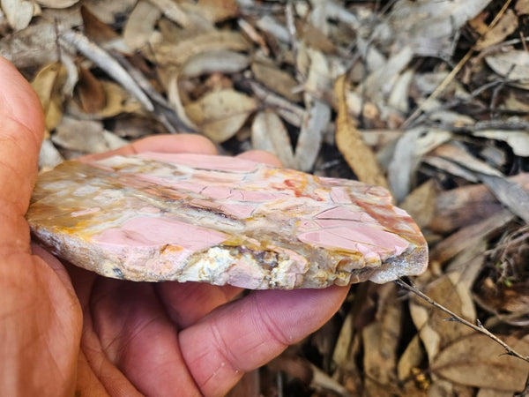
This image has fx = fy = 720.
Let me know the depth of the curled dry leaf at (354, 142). 46.3 centimetres
